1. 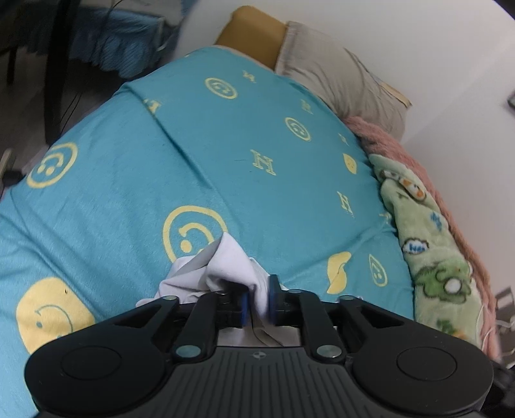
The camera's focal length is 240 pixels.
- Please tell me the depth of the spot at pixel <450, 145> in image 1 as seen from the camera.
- 85.5 centimetres
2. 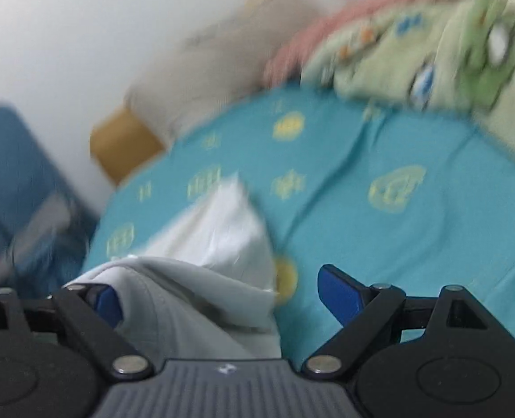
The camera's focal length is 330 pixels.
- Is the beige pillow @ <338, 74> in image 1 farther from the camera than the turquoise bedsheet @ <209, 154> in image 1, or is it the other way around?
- the beige pillow
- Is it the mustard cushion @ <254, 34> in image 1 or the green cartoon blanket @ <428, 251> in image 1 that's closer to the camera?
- the green cartoon blanket
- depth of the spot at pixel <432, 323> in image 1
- 37.1 centimetres
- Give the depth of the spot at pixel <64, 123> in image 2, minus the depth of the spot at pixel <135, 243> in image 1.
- 88.6 centimetres
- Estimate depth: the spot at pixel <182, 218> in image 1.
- 23.5 centimetres
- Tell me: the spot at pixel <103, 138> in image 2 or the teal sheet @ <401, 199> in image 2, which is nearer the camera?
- the teal sheet @ <401, 199> in image 2
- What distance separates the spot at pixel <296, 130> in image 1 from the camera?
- 53.1 centimetres
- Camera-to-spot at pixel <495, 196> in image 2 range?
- 27.9 centimetres
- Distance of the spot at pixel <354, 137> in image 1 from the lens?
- 82.7 centimetres
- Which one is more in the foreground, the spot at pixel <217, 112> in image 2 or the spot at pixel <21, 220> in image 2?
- the spot at pixel <217, 112> in image 2
